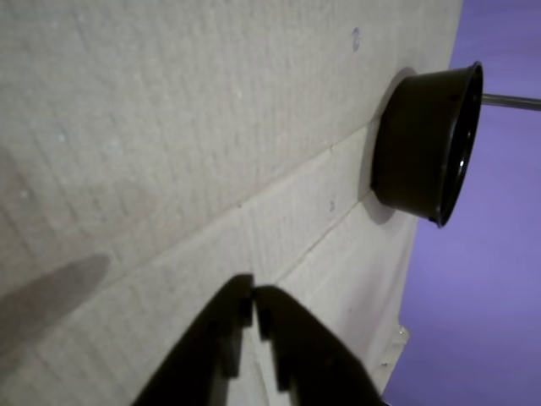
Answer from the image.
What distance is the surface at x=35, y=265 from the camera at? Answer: The camera is 15.1 cm from the surface at x=35, y=265.
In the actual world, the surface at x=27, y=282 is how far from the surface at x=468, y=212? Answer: About 69.6 cm, straight-line.
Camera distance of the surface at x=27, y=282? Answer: 14.8 cm or so.
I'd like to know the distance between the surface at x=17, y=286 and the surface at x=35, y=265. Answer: 0.6 cm
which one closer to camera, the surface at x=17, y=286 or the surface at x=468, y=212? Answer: I'd say the surface at x=17, y=286.
